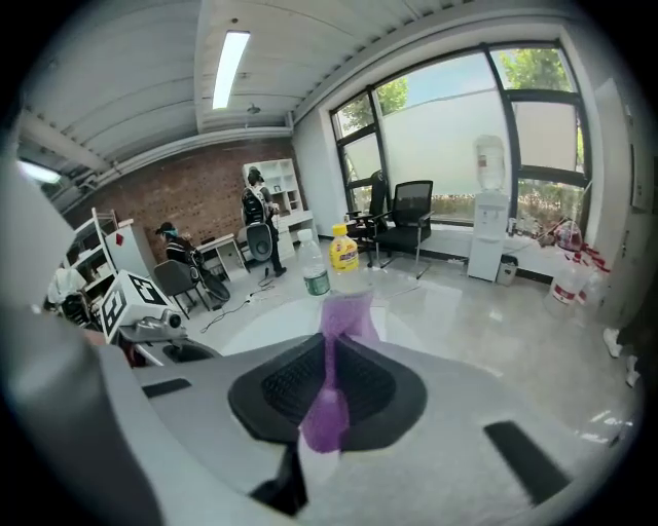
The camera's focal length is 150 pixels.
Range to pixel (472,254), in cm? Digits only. 120.3
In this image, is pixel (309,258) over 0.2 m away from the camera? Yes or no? Yes.
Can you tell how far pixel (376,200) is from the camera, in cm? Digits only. 192.1
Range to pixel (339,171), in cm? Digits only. 274.1
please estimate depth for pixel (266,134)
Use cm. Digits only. 252.8
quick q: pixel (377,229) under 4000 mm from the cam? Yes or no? Yes.
